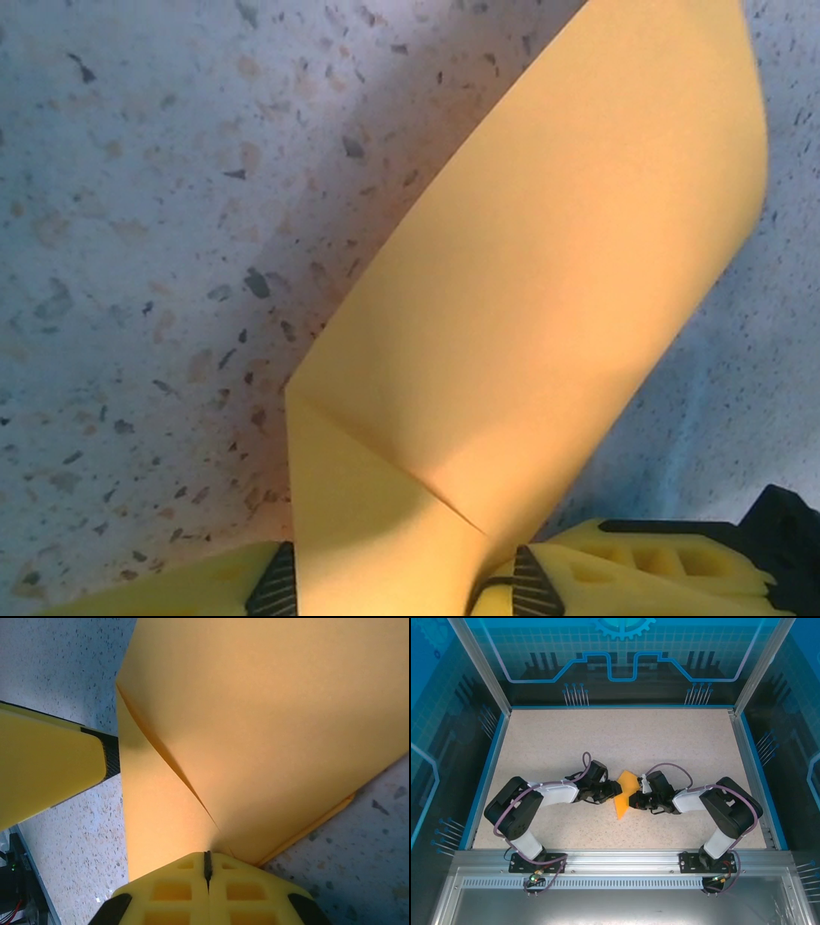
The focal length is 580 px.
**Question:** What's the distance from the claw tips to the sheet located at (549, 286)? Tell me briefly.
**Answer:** From the fingertips, the distance to the sheet located at (549, 286) comes to 2.5 inches.

